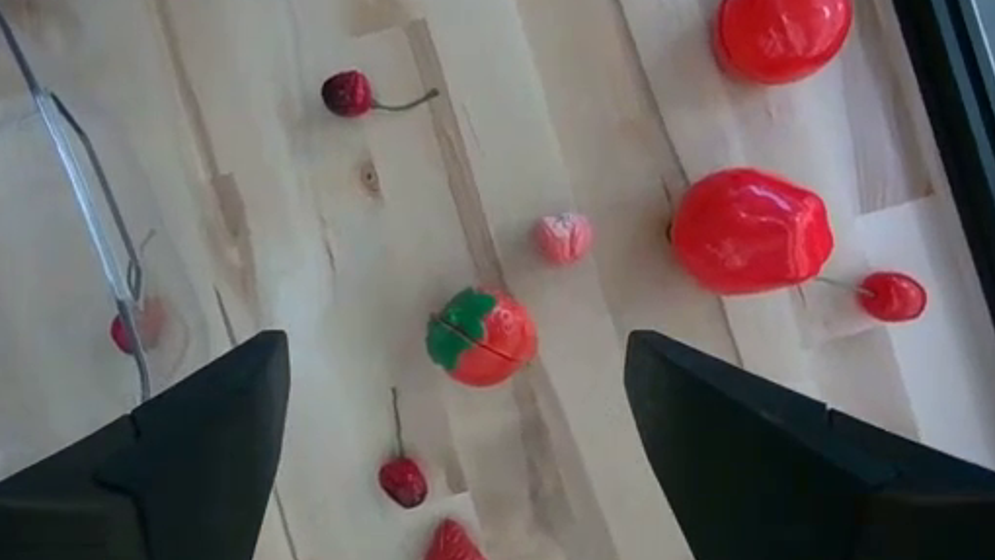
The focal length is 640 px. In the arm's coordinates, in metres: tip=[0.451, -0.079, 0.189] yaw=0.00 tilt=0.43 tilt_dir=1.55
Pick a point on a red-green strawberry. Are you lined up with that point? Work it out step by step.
Red-green strawberry: at (480, 336)
Where the gripper would land: (434, 320)
Offset right in the image ≈ 0.019 m
Offset up in the image ≈ -0.006 m
Image right, in the arm's axes = (cos(yaw), sin(yaw)) = (cos(0.00), sin(0.00)) = (1.000, 0.000)
Image up, in the arm's axes = (-sin(yaw), cos(yaw)) = (0.000, 1.000)
Move = offset right × image right + offset up × image up = 0.019 × (1.000, 0.000) + (-0.006) × (0.000, 1.000) = (0.019, -0.006) m
New position = tip + move = (0.451, -0.079) + (0.019, -0.006) = (0.470, -0.085) m
Distance to move = √(0.019² + (-0.006)²) = 0.01992 m
Lined up (within 0.02 m)? 0.01992 < 0.02, so yes
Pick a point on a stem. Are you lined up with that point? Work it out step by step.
Stem: at (432, 94)
Where the gripper would land: (434, 320)
Offset right in the image ≈ 0.000 m
Offset up in the image ≈ 0.107 m
Image right, in the arm's axes = (cos(yaw), sin(yaw)) = (cos(0.00), sin(0.00)) = (1.000, 0.000)
Image up, in the arm's axes = (-sin(yaw), cos(yaw)) = (0.000, 1.000)
Move = offset right × image right + offset up × image up = 0.000 × (1.000, 0.000) + 0.107 × (0.000, 1.000) = (0.000, 0.107) m
New position = tip + move = (0.451, -0.079) + (0.000, 0.107) = (0.451, 0.028) m
Distance to move = √(0.000² + 0.107²) = 0.107 m
Lined up (within 0.02 m)? 0.107 ≥ 0.02, so no
